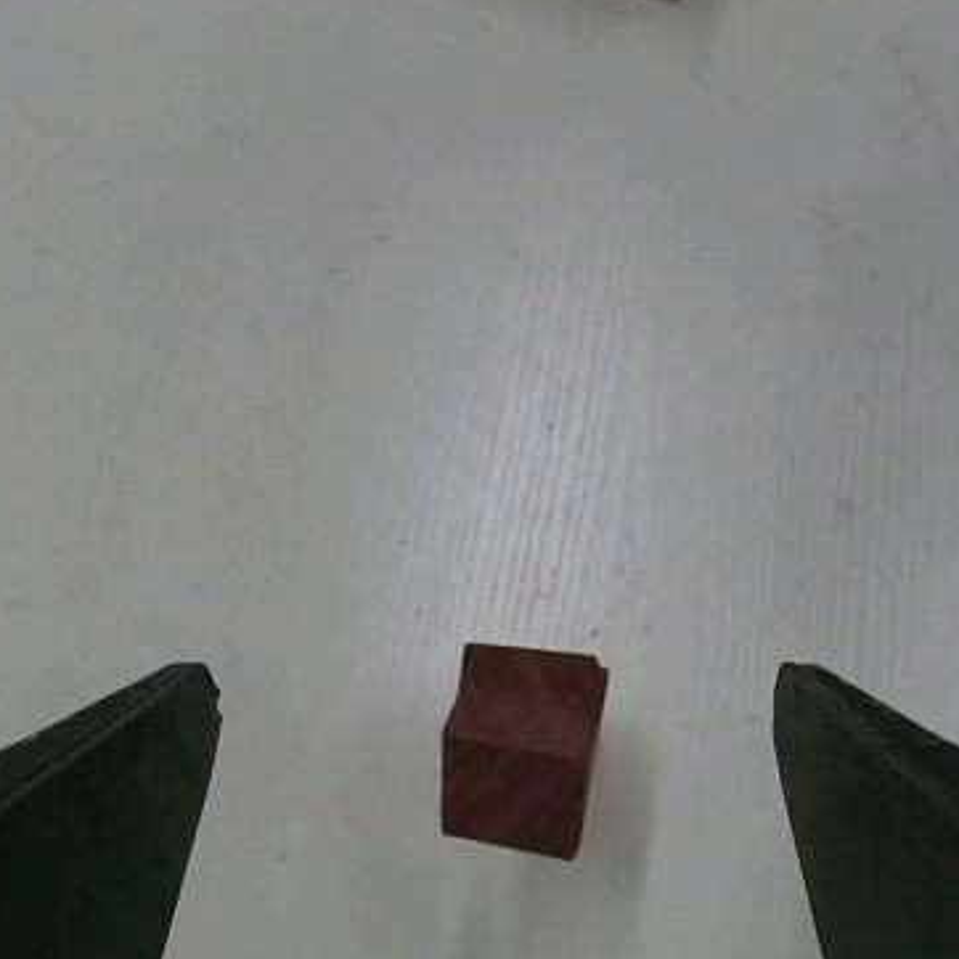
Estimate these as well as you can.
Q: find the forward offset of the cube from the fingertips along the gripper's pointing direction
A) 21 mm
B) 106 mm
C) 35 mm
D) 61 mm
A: A)
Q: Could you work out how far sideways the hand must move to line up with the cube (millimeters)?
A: 6 mm to the right.
